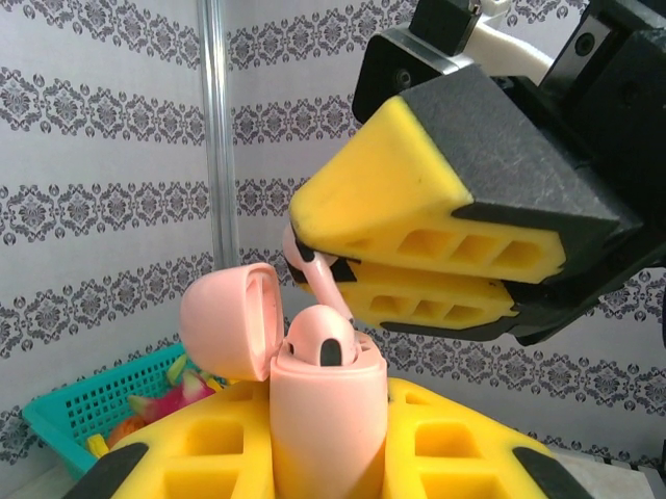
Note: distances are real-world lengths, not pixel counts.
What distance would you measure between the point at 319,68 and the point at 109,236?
0.428 meters

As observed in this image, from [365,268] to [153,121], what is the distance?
2.166 ft

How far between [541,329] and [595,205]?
0.185 feet

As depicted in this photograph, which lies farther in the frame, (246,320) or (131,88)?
(131,88)

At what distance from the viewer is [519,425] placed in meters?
0.640

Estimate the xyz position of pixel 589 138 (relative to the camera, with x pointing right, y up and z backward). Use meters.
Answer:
(0.071, 0.031, -0.109)

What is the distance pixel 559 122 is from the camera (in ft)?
0.369

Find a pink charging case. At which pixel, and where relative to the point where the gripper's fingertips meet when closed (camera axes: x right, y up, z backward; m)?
[325,417], offset (-0.001, 0.010, 0.033)

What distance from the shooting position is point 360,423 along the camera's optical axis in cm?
6.1

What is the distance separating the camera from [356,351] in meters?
0.070

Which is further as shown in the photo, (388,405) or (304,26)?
(304,26)

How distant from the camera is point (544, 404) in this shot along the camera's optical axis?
2.030ft

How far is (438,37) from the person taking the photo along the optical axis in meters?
0.154

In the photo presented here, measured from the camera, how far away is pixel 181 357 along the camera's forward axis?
25.98 inches

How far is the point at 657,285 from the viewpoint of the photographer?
1.749ft

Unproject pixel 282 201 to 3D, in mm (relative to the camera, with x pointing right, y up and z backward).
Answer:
(-80, 96, -757)

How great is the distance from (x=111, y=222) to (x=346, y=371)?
0.632 m

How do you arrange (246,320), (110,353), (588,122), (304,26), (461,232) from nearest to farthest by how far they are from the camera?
(246,320) → (461,232) → (588,122) → (110,353) → (304,26)
